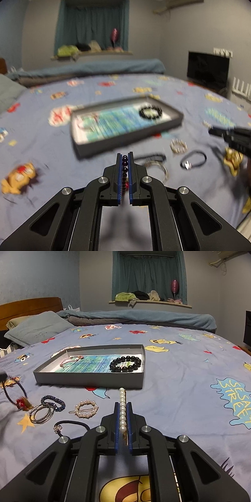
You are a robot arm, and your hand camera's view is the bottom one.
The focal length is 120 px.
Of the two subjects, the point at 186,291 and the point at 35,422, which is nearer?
the point at 35,422

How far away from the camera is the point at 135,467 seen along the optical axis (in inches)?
3.99

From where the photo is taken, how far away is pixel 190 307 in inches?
69.40

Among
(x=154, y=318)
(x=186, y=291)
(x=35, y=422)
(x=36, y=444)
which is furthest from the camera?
(x=186, y=291)

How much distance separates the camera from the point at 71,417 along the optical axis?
0.559 feet

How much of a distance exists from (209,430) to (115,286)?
2574mm

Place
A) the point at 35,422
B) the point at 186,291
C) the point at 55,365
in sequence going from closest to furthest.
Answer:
the point at 35,422
the point at 55,365
the point at 186,291

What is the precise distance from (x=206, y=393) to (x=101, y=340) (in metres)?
0.557

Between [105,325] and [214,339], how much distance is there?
95.4cm

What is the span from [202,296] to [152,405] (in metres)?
2.549

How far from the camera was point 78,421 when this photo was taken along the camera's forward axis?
0.163 metres

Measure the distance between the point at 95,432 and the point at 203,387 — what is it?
23.6 cm

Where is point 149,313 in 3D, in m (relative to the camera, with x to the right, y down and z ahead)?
(0.251, -0.634, 1.070)

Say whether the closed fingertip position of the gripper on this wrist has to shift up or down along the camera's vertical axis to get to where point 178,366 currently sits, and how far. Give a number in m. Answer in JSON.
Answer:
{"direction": "up", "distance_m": 0.066}

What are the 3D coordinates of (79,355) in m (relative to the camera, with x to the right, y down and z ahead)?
(-0.173, -0.078, 0.418)

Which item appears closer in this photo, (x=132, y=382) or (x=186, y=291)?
(x=132, y=382)

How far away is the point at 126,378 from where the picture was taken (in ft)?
0.733

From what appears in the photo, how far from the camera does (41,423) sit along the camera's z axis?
0.507ft

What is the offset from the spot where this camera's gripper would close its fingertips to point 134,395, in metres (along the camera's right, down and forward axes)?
(0.020, -0.003, 0.085)

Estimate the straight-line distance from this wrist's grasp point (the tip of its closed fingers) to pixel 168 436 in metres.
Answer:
0.071

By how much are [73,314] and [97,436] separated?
4.962 ft

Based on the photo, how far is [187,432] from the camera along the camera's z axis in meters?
0.133

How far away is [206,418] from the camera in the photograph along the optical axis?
0.147 m

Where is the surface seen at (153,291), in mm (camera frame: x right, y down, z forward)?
(643, -1885, 2092)

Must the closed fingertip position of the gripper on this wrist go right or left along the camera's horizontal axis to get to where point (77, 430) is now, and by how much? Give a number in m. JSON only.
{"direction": "left", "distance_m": 0.064}

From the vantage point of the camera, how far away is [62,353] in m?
0.399

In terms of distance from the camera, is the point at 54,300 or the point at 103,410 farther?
the point at 54,300
